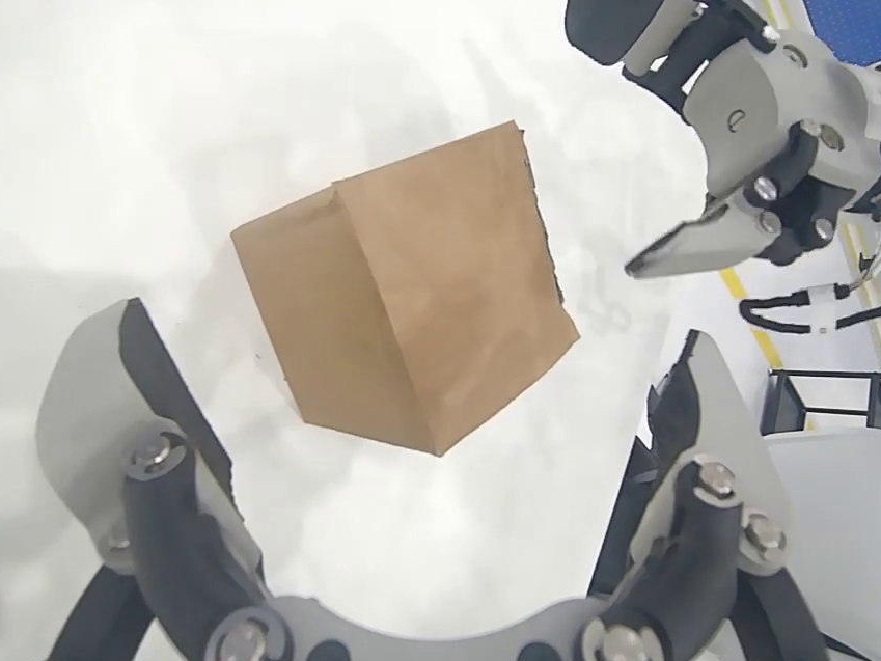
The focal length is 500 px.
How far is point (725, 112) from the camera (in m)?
0.196
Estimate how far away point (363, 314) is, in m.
0.137
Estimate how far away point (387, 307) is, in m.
0.129
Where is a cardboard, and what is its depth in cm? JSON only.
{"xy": [406, 290], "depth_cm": 13.4}
